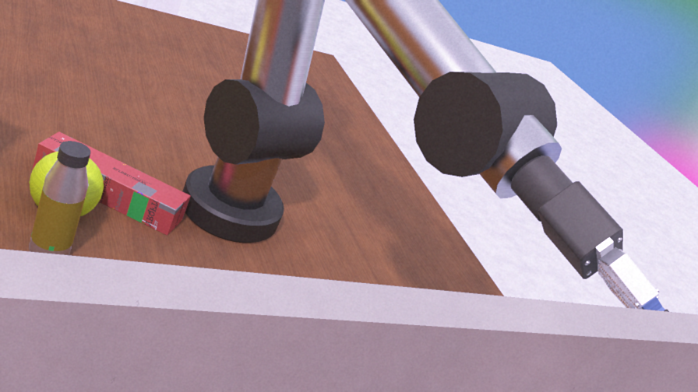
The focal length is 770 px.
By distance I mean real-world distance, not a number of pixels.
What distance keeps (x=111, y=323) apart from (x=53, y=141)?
2.546ft

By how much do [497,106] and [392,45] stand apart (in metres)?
0.14

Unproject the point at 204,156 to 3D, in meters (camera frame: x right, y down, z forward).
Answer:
(-0.211, -0.057, 1.119)

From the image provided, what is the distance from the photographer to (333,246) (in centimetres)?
105.0

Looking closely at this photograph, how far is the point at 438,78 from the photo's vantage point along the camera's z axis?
2.436 feet

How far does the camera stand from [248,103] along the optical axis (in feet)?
2.91

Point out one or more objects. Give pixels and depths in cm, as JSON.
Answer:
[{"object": "box", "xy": [130, 189], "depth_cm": 91.0}, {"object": "bottle", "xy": [61, 201], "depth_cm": 77.0}]

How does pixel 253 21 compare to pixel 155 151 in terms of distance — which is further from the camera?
pixel 155 151

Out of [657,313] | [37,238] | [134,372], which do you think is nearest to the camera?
[134,372]

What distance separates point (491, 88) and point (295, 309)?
0.51m

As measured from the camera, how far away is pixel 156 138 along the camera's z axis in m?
1.11

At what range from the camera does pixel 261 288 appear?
24.4 cm

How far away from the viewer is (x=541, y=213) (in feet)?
2.27

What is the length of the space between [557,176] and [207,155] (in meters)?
0.58

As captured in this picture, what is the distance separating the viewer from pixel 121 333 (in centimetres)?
21.9

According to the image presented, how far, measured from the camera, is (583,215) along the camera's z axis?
0.67 meters

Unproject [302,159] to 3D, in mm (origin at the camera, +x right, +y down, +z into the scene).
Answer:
(-75, -60, 1236)

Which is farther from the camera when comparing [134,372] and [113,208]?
[113,208]
